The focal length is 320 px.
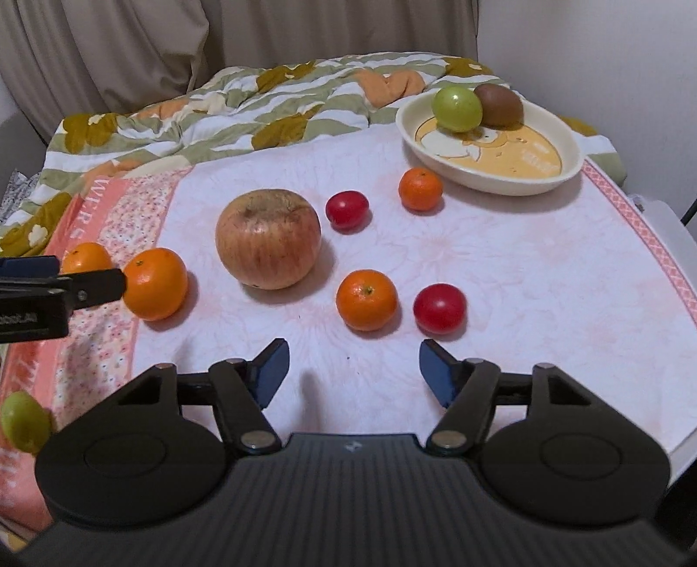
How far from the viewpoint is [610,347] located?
0.168 meters

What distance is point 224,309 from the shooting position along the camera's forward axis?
22.5 centimetres

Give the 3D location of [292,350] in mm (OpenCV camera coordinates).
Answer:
(-38, 52, 200)

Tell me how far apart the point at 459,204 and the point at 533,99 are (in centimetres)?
100.4

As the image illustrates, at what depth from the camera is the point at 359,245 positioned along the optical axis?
0.813 feet

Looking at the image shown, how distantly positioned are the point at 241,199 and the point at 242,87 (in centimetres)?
98.2

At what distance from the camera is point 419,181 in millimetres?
248

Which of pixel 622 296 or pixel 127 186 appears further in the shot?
pixel 127 186

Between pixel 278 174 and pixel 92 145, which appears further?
pixel 92 145

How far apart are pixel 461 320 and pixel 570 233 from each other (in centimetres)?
14.5

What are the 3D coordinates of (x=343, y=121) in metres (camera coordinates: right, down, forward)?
(-0.018, -0.328, 0.674)

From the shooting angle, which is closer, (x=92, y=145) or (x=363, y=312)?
(x=363, y=312)

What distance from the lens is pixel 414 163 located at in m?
0.307

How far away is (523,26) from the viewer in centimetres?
76.4

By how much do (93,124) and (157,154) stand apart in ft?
1.166

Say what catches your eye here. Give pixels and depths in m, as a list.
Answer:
- kiwi (499, 105): 0.310 m
- large apple (268, 239): 0.186 m
- cream oval dish (562, 144): 0.285 m
- green fruit (458, 108): 0.294 m

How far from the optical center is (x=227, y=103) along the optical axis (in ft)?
2.992

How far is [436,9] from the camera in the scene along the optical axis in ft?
3.486
